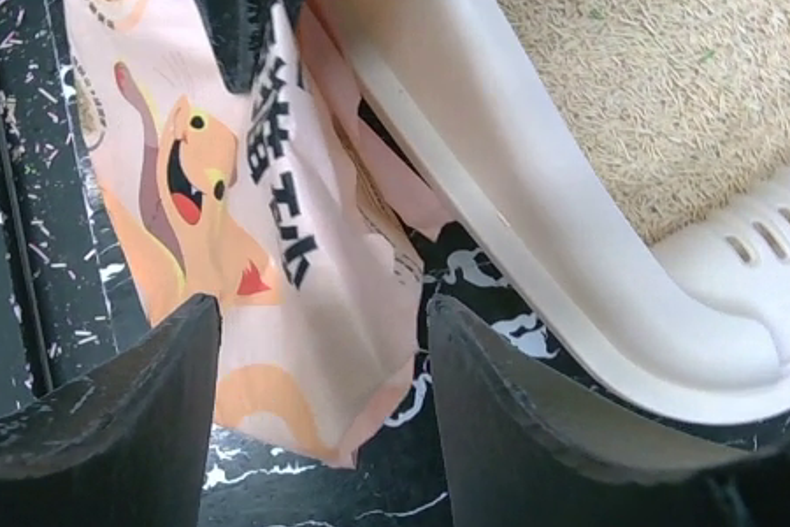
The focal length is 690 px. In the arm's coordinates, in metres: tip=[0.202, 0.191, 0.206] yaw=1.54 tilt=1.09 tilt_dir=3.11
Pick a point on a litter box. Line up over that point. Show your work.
Litter box: at (727, 324)
Going straight down, the gripper lands at: (328, 323)
Gap right in the picture ≈ 0.137 m
Gap up in the picture ≈ 0.003 m
Picture right, in the arm's axes = (cos(yaw), sin(yaw)) = (cos(1.54), sin(1.54)) = (0.031, 1.000)
Picture up, in the arm's axes = (-sin(yaw), cos(yaw)) = (-1.000, 0.031)
Move = gap right × picture right + gap up × picture up = 0.137 × (0.031, 1.000) + 0.003 × (-1.000, 0.031) = (0.001, 0.137) m
Target = tip + move = (0.202, 0.191) + (0.001, 0.137) = (0.203, 0.328) m
Length of the move = √(0.001² + 0.137²) = 0.137 m
Lined up before moving (within 0.02 m)? 0.137 ≥ 0.02, so no
